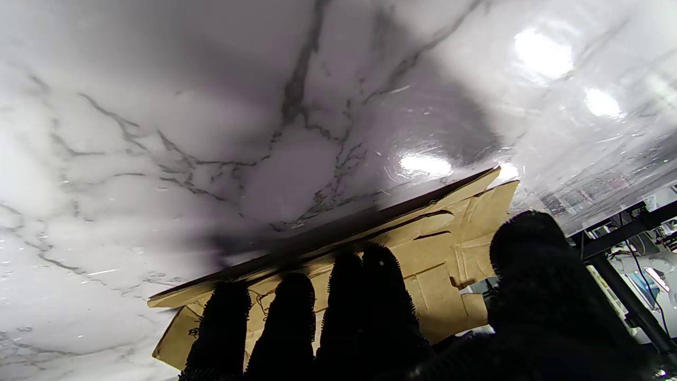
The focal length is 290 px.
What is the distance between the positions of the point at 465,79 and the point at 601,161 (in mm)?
206

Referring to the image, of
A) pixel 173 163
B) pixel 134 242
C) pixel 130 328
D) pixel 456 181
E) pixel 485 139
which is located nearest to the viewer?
pixel 173 163

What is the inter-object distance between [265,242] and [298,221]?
0.78 inches

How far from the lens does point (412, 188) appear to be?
131 millimetres

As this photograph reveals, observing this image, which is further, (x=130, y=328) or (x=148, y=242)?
(x=130, y=328)

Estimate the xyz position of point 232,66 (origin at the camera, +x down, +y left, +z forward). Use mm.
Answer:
(-24, 19, 56)

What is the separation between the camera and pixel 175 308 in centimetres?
13.4

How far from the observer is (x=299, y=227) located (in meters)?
0.13

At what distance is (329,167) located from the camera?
0.313 ft

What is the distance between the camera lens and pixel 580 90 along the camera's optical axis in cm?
11.0

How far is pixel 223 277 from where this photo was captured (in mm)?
125

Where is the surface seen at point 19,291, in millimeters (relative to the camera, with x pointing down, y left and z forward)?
(33, 105, 94)

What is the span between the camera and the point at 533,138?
13.3 cm

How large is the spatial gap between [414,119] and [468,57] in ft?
0.07

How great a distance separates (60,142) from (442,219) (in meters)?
0.14

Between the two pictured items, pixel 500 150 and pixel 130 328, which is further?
pixel 130 328

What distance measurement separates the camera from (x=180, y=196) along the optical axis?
0.08m

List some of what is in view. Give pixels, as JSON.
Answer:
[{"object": "cardboard", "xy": [430, 254]}]
